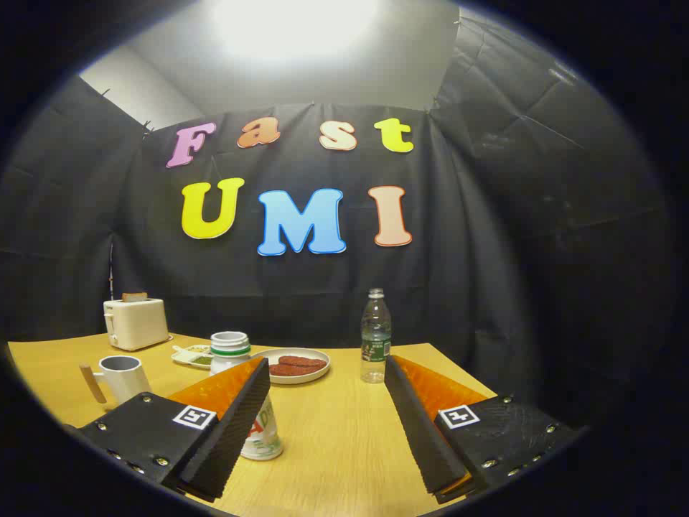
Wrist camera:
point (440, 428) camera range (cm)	6.0
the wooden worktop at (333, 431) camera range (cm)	25.0
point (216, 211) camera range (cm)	97.3
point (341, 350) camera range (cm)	61.9
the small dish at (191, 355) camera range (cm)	49.1
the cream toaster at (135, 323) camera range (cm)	50.9
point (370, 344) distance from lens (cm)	41.7
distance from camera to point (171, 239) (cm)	96.7
